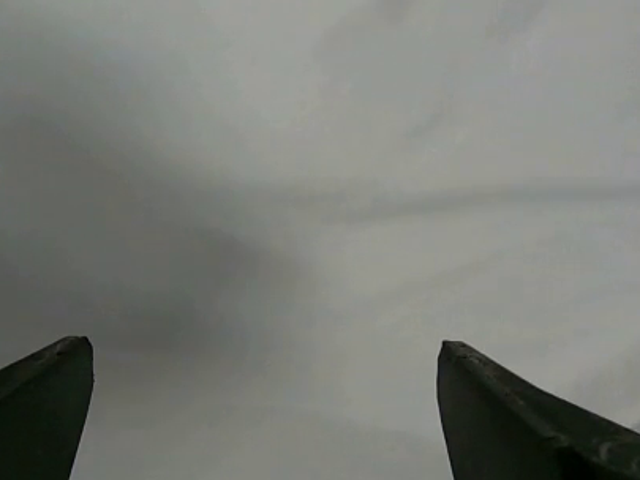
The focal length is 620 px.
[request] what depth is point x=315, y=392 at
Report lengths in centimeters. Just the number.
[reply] 26.1
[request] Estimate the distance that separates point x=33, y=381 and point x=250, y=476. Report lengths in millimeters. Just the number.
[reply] 177
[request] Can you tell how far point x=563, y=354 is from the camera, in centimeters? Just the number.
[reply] 30.0
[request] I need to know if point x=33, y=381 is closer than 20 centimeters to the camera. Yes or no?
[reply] Yes.
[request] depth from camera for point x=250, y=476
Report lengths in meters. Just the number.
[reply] 0.268
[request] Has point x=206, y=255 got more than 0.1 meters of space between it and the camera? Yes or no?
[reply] Yes.
